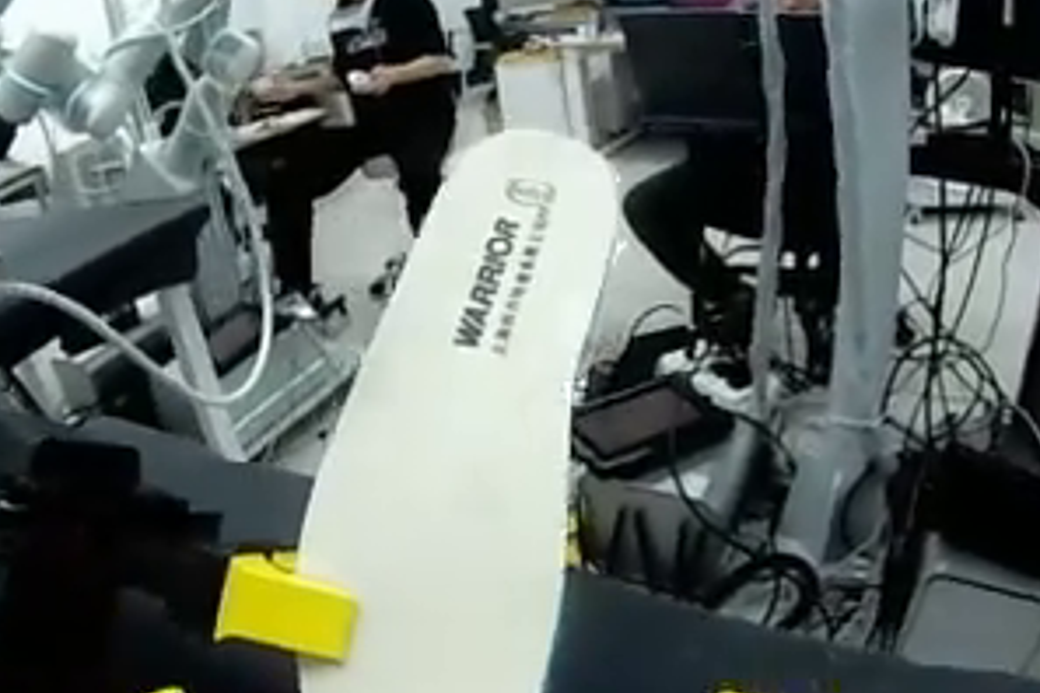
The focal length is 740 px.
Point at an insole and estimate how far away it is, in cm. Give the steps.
Location: (435, 505)
Edges: (322, 459), (565, 495)
Size in pixels = √((565 − 322)² + (495 − 459)²) = 246 px
Physical size ≈ 7.5 cm
Distance from the camera = focal length × physical size ÷ size in pixels = 740 × 7.5 ÷ 246 = 22.6 cm
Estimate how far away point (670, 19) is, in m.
1.003
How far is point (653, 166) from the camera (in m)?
3.746
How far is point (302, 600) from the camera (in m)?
0.204
